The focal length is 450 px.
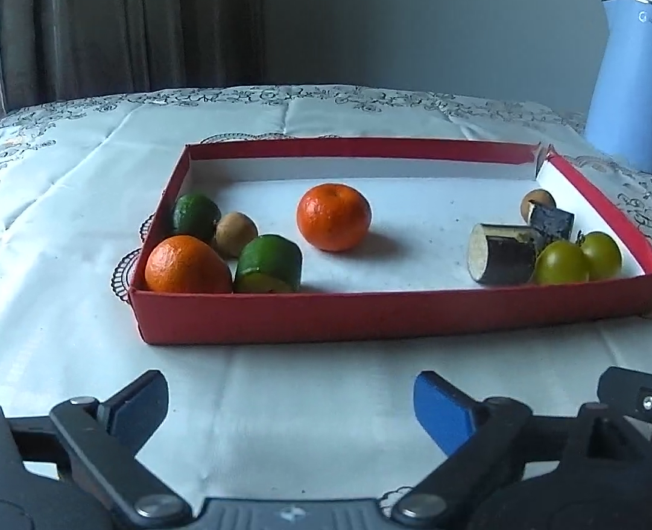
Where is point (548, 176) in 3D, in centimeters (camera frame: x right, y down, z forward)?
(20.0, -7.8, 36.2)

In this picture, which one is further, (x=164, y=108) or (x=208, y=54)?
(x=208, y=54)

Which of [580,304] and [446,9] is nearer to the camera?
[580,304]

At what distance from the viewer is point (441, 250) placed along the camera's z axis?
0.283m

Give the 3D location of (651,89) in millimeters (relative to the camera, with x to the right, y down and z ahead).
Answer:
(414, -219, 423)

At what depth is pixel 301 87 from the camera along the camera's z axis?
0.617 m

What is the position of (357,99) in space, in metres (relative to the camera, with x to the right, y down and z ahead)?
(0.044, -0.219, 0.569)

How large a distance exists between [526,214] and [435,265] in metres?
0.097

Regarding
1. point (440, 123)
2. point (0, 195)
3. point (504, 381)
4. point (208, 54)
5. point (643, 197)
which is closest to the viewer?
point (504, 381)

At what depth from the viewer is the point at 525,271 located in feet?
0.788

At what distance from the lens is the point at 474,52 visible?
1061 millimetres

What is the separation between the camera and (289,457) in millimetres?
160

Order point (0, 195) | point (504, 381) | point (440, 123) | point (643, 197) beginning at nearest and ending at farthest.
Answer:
point (504, 381) → point (0, 195) → point (643, 197) → point (440, 123)

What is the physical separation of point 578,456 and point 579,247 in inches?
8.17

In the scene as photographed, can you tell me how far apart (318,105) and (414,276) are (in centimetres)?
35.2

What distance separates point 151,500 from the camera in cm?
6.0

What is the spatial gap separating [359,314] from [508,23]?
44.26 inches

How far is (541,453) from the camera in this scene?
0.280ft

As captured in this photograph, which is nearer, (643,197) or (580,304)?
(580,304)

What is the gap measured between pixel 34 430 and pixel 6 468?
2.3cm

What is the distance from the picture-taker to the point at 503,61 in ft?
3.432

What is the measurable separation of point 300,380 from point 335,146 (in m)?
0.212

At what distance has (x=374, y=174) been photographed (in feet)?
1.179
